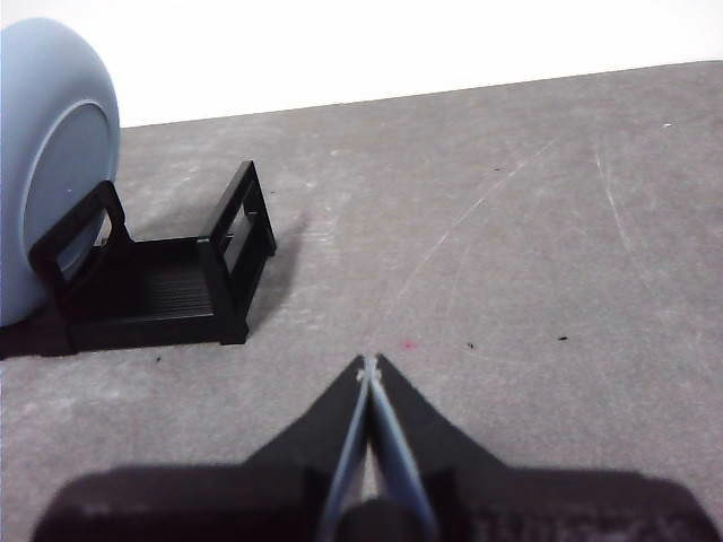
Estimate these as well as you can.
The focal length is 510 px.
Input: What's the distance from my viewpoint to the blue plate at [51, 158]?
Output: 29.5 centimetres.
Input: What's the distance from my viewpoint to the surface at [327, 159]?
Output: 57.4 centimetres.
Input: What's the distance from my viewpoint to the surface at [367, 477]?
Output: 23.9 centimetres.
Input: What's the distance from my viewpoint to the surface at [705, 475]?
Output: 21.9 centimetres.
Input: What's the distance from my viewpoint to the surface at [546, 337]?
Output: 29.9 centimetres.
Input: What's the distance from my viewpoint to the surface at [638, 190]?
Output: 42.7 centimetres.
